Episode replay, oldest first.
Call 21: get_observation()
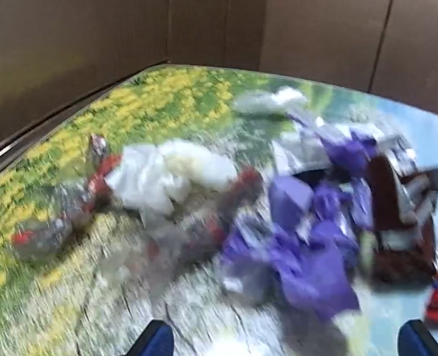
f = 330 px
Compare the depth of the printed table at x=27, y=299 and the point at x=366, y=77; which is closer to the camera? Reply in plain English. I'd say the printed table at x=27, y=299.
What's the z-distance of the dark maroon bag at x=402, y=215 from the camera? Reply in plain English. I'd estimate 0.168 m.
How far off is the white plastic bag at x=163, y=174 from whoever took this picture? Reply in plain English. About 0.233 m.
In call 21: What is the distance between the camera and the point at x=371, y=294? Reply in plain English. Somewhere near 0.183 m.
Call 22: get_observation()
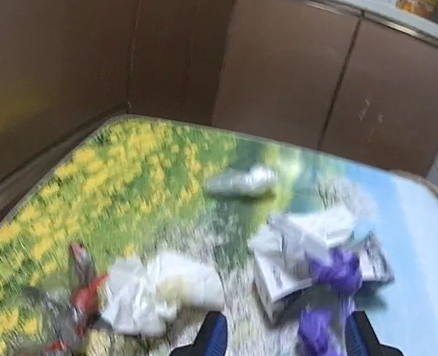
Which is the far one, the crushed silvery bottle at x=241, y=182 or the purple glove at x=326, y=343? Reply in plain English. The crushed silvery bottle.
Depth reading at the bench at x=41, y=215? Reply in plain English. That's 0.333 m.
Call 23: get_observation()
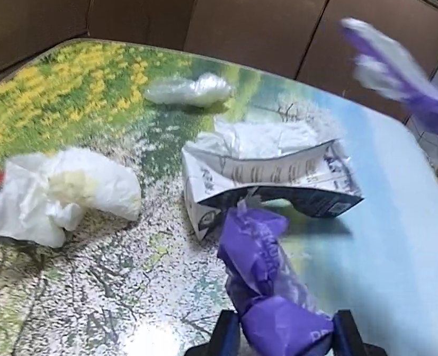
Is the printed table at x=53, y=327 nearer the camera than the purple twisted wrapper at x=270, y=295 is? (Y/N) N
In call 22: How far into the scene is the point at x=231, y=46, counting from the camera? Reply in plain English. The depth is 1.168 m.
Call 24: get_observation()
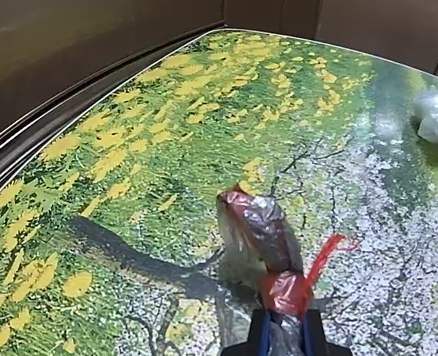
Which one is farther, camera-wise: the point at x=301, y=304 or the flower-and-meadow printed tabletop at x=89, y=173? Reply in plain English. The flower-and-meadow printed tabletop at x=89, y=173 is the farther one.
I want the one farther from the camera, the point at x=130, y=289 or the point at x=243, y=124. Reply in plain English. The point at x=243, y=124 is the more distant one.
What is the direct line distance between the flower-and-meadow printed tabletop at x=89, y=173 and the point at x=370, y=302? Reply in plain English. It comes to 0.183 m.
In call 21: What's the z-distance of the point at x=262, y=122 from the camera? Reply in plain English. 0.382 m.
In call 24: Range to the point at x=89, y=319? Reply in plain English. Somewhere near 0.128 m.
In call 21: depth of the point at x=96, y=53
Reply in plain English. Around 0.548 m.
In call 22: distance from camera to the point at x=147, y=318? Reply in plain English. 0.211 m.
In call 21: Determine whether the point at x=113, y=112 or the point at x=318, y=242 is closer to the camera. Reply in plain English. I'd say the point at x=318, y=242.
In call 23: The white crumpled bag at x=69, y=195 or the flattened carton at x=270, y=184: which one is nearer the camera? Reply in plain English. The white crumpled bag, it seems.
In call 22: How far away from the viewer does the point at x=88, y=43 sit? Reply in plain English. Somewhere near 0.523 m.
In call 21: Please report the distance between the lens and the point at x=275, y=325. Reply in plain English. Looks like 0.169 m.
